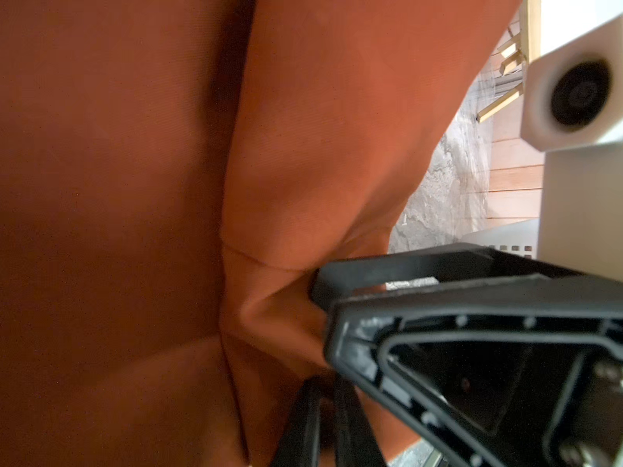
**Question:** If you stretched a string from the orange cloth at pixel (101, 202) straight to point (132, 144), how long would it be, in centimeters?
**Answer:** Looks like 1.4 centimeters.

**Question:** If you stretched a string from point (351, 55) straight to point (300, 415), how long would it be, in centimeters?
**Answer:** Looks like 8.9 centimeters.

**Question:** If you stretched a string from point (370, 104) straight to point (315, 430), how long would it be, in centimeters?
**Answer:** Looks like 8.4 centimeters.

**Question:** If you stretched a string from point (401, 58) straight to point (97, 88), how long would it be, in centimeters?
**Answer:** Looks like 7.0 centimeters.

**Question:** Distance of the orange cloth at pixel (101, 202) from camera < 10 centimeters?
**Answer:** Yes

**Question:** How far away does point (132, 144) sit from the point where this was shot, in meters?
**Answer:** It's roughly 0.064 meters from the lens.

